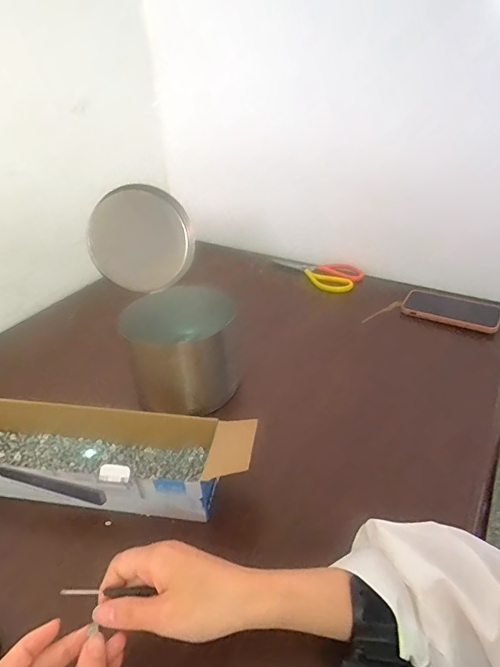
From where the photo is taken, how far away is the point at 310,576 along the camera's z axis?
323mm

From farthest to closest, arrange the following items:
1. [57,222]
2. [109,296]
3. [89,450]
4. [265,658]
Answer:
1. [57,222]
2. [109,296]
3. [89,450]
4. [265,658]

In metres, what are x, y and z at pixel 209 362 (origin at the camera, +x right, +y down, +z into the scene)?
(-0.055, 0.039, 0.556)

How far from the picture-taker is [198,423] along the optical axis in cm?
46.5

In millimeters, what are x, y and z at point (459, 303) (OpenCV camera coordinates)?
(366, -52, 736)

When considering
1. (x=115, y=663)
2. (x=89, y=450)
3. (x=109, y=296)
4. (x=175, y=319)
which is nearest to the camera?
(x=115, y=663)

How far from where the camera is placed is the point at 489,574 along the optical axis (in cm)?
31.0

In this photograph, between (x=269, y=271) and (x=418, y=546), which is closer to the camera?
(x=418, y=546)

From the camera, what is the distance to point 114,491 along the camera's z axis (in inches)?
16.72

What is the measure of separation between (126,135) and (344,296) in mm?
561

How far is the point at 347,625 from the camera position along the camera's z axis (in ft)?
1.01

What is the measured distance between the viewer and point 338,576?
322mm

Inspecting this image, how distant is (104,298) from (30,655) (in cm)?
55.5

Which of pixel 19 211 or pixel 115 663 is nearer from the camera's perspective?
pixel 115 663

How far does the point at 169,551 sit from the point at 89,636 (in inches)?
3.11

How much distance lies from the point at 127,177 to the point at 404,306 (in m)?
0.63

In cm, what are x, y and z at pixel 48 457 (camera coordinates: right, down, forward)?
(-24.3, 14.9, 49.6)

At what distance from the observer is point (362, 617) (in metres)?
0.30

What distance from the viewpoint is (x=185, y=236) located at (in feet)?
2.10

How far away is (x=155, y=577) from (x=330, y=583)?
5.25 inches

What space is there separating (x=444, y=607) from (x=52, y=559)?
46.7 cm

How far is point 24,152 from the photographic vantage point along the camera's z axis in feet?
2.50

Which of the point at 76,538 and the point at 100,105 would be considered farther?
the point at 100,105
